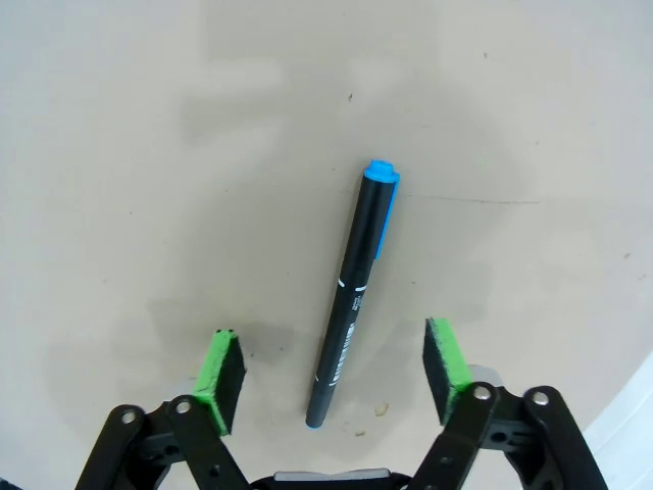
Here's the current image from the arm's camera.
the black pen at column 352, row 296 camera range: 137 millimeters
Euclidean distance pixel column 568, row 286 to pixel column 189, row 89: 168 millimeters
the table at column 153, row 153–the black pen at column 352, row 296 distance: 91 millimeters
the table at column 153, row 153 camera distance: 123 millimeters
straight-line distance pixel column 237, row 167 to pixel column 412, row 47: 72 millimeters
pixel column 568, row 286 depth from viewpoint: 134 millimeters
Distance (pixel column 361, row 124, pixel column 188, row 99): 60 millimeters
